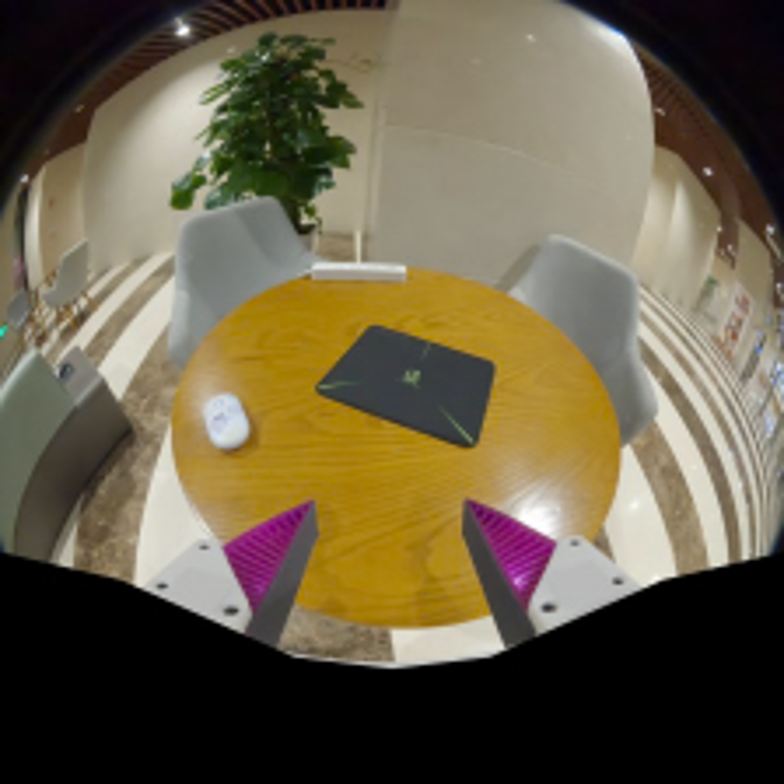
If a spotlight sweeping sideways lit the dark laptop first and then the white mouse, which way was it moving, left or right?
=> left
Suppose the robot is aiming for the dark laptop but is positioned above the white mouse by mistake. To fix this, should it move right or left?
=> right
